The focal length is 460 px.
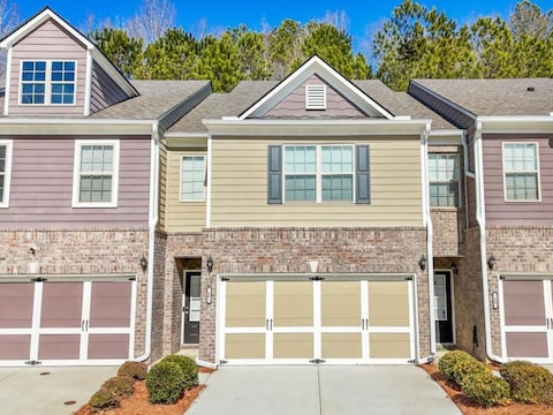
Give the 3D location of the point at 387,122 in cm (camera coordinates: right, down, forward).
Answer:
(274, -209, 1128)

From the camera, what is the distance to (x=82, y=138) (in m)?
11.9

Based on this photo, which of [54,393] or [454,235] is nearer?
[54,393]

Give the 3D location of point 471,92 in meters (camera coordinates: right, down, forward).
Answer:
(6.32, -3.71, 14.67)

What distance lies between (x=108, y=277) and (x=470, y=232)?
9068mm

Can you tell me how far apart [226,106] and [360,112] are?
5189 mm

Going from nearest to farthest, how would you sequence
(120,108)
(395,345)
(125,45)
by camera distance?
1. (395,345)
2. (120,108)
3. (125,45)

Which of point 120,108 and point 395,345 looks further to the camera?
point 120,108

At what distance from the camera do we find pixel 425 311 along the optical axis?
10860 millimetres

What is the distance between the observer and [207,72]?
73.1 feet

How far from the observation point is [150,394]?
8.27 meters

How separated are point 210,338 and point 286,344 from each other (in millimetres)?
1794

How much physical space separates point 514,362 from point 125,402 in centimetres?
701

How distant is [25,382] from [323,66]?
9.84m

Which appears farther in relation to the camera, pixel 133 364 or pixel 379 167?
pixel 379 167

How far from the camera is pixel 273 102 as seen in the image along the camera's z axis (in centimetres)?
1197

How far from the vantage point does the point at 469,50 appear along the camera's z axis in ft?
75.1

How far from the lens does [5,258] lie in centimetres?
1158

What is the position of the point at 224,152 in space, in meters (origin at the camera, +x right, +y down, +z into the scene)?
(-1.30, -1.37, 11.70)

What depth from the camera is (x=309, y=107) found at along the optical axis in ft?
39.1

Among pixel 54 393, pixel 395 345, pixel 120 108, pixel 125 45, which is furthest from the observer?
pixel 125 45

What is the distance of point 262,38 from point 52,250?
67.6 feet

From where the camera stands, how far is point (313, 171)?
11520mm
